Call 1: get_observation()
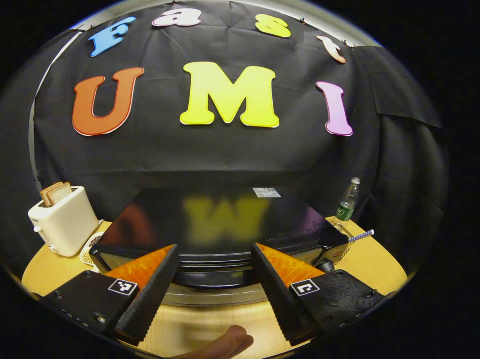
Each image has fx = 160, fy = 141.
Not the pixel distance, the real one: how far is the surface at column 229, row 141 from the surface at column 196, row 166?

about 13.9 centimetres

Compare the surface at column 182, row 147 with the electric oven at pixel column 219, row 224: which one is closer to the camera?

the electric oven at pixel column 219, row 224

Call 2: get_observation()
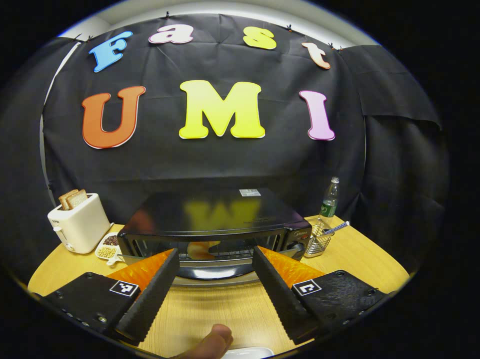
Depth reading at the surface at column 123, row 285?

about 5.1 centimetres

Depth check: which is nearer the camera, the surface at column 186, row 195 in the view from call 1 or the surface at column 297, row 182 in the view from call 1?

the surface at column 186, row 195 in the view from call 1

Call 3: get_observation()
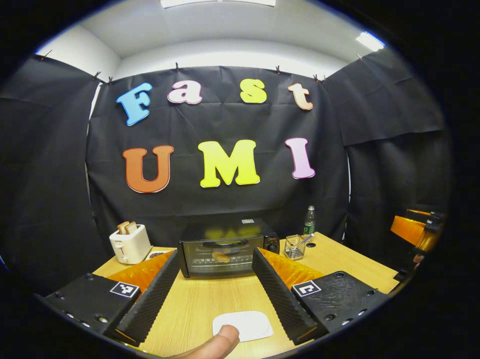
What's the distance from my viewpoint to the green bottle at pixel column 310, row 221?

about 68.5 centimetres

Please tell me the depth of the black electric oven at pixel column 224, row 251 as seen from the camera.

about 46.0 centimetres

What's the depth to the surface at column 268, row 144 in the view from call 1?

about 53.2 centimetres

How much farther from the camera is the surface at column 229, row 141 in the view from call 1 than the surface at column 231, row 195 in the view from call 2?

11.9 centimetres

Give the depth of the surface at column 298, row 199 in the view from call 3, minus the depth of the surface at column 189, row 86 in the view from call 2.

39.2 centimetres

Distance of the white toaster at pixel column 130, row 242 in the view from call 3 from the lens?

about 45.7 centimetres

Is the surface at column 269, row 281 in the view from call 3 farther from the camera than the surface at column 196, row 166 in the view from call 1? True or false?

false

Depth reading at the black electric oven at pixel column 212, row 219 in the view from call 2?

about 25.7 centimetres

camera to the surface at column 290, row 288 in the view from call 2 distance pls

about 7.2 centimetres

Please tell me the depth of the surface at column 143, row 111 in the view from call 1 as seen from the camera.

about 39.3 centimetres

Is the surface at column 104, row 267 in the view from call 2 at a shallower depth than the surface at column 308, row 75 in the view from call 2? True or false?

true

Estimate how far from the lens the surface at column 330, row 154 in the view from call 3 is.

about 94.0 centimetres

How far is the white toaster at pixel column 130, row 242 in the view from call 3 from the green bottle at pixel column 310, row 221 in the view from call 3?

about 78.4 centimetres

